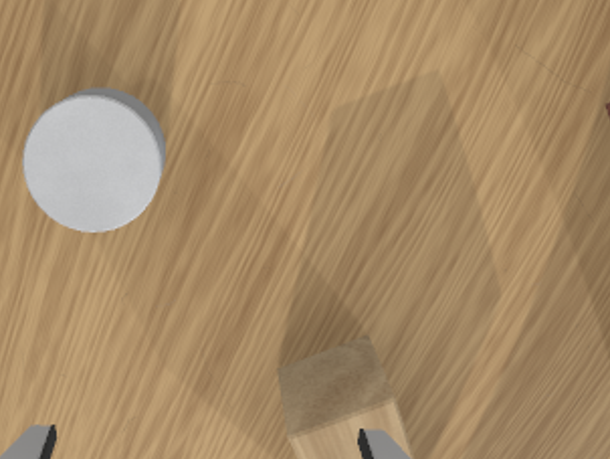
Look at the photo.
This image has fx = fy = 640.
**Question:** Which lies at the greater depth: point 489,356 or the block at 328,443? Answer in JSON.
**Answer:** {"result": "point 489,356"}

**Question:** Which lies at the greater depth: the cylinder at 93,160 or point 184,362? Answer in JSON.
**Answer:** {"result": "point 184,362"}

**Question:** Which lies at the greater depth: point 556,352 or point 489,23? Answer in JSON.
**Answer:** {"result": "point 556,352"}

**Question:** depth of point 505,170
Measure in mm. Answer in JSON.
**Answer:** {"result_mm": 241}

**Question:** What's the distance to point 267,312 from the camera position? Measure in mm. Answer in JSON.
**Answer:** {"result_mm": 248}

